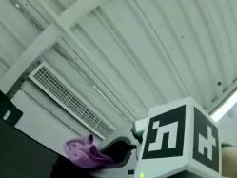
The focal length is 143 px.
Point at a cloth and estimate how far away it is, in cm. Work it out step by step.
Pixel: (87, 152)
Endpoints: (75, 164), (97, 146)
Span in pixels = √((97 − 75)² + (164 − 146)²) = 28 px
True span ≈ 4.2 cm
Distance from the camera = focal length × true span / span in pixels = 143 × 4.2 / 28 = 21.4 cm
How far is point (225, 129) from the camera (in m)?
2.357
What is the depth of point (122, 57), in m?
1.331
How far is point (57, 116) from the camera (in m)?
1.140
